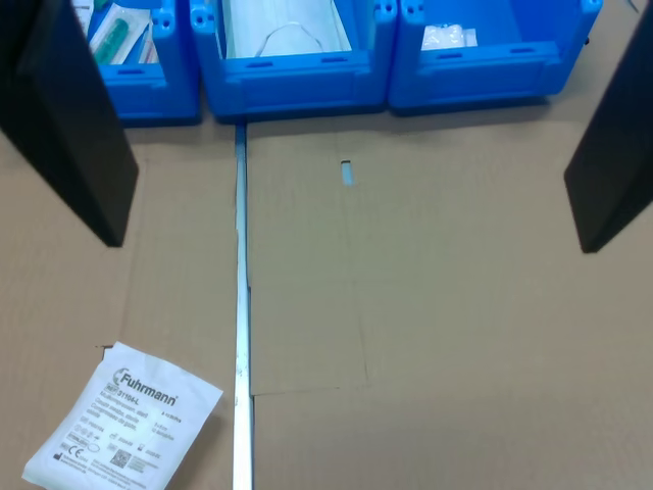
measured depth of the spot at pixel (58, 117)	3.5 inches
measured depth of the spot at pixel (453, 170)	20.0 inches
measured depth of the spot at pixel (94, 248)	18.0 inches
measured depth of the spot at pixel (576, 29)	19.0 inches
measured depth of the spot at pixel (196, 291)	17.1 inches
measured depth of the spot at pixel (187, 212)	18.9 inches
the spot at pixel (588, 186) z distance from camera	4.5 inches
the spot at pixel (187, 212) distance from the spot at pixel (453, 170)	8.4 inches
